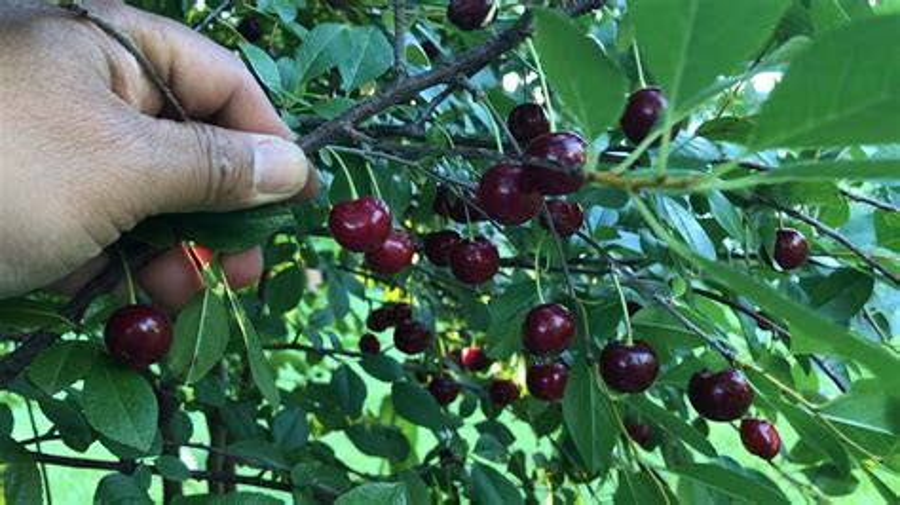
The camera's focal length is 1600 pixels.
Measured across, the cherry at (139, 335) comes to 2.1 centimetres.
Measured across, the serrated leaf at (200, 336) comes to 1.8 centimetres.
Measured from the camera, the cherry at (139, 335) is 52.6 centimetres away.
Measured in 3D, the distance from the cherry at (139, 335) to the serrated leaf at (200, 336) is 2.1 centimetres.
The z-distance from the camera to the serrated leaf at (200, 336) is 53.6 centimetres.
